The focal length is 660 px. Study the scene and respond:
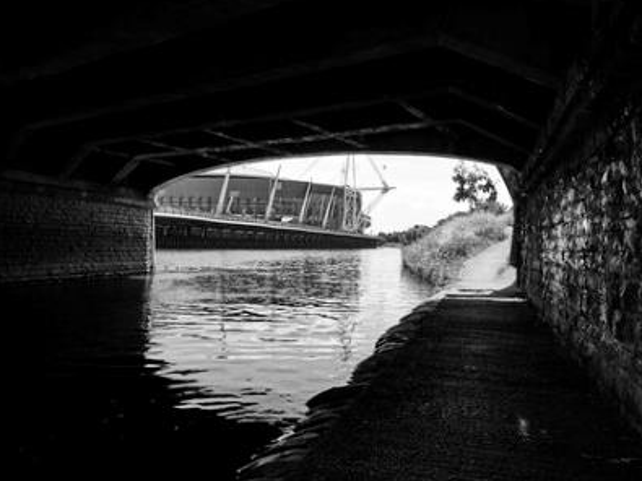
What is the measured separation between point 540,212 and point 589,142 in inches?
228

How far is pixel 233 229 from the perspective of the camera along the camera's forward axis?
72512 millimetres

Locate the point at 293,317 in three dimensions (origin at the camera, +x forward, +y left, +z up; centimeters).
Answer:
(1352, 57, -159)

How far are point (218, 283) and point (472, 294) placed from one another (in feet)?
33.1

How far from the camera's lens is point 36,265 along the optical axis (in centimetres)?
2002

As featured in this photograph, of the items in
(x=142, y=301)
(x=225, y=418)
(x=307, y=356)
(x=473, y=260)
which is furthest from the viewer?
(x=473, y=260)

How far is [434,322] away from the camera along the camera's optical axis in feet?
33.2

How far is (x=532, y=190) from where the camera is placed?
13.6 meters

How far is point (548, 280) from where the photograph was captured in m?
9.94

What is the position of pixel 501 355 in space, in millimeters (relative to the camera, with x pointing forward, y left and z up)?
(7429, -2023, -1286)

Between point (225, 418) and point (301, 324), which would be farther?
point (301, 324)

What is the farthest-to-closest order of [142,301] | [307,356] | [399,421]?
[142,301]
[307,356]
[399,421]

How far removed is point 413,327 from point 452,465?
5965mm

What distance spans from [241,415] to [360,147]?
13.9 meters

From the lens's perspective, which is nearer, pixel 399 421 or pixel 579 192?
pixel 399 421

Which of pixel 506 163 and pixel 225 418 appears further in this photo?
pixel 506 163

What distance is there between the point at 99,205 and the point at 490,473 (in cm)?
2250

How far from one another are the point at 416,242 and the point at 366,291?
21.6 meters

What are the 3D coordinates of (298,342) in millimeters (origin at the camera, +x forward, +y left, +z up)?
(10403, 364, -1604)

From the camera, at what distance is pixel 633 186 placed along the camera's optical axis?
4.50 meters

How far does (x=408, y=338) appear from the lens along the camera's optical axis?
8.65 m

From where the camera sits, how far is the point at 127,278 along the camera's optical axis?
23702 millimetres

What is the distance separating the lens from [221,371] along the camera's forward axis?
8072 mm
